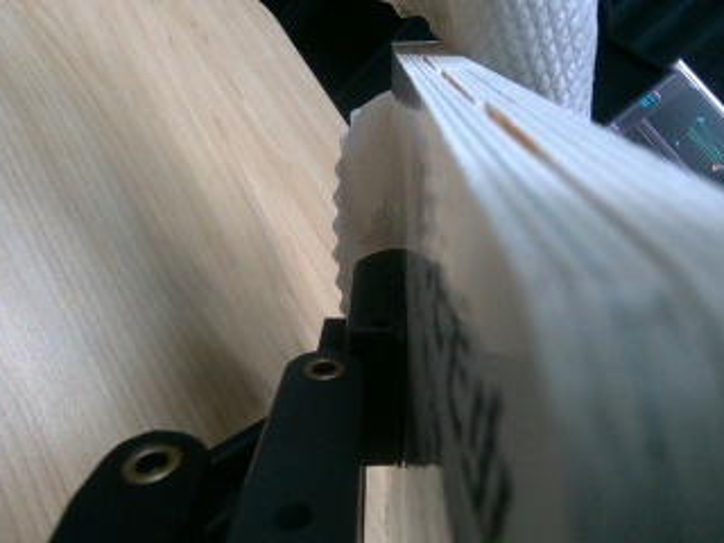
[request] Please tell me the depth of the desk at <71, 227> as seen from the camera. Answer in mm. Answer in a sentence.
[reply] The depth of the desk at <71, 227> is 233 millimetres.
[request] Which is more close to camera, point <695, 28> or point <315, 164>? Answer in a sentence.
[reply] Of point <695, 28> and point <315, 164>, the one in front from the camera's view is point <315, 164>.
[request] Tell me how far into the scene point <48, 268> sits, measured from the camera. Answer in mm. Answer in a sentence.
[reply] Point <48, 268> is at a depth of 212 millimetres.
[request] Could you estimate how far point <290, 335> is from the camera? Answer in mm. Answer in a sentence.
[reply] The camera is separated from point <290, 335> by 299 millimetres.
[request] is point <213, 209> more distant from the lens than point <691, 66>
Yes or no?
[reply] no
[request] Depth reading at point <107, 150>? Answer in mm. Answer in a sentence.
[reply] Looking through the camera, point <107, 150> is about 281 millimetres away.
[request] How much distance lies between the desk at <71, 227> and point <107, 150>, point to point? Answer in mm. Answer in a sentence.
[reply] Between the desk at <71, 227> and point <107, 150>, the distance is 68 millimetres.
